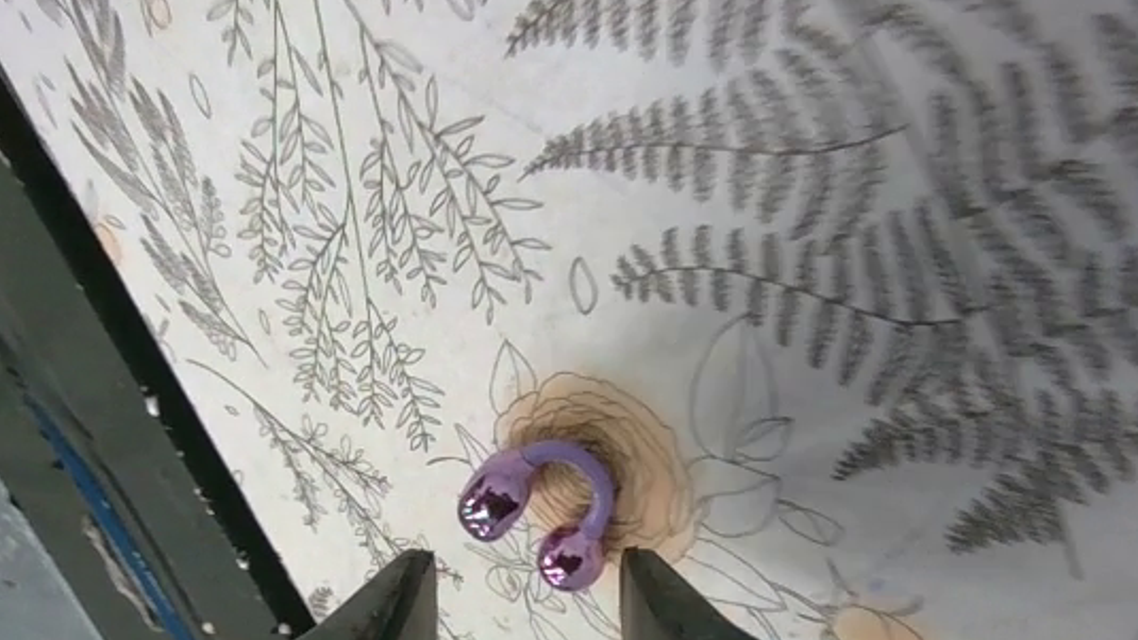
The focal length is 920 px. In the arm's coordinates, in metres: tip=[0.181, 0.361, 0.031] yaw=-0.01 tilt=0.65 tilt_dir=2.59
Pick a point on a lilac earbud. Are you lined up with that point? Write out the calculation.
Lilac earbud: pixel (571, 558)
Where the gripper would land if lowered vertically: (601, 499)
Offset right in the image ≈ -0.004 m
Offset up in the image ≈ -0.013 m
Image right, in the arm's axes = (cos(yaw), sin(yaw)) = (cos(-0.01), sin(-0.01)) = (1.000, -0.010)
Image up, in the arm's axes = (-sin(yaw), cos(yaw)) = (0.010, 1.000)
Move = offset right × image right + offset up × image up = -0.004 × (1.000, -0.010) + (-0.013) × (0.010, 1.000) = (-0.004, -0.013) m
Target = tip + move = (0.181, 0.361) + (-0.004, -0.013) = (0.177, 0.348) m
Length of the move = √((-0.004)² + (-0.013)²) = 0.014 m
Lined up (within 0.02 m)? 0.014 < 0.02, so yes
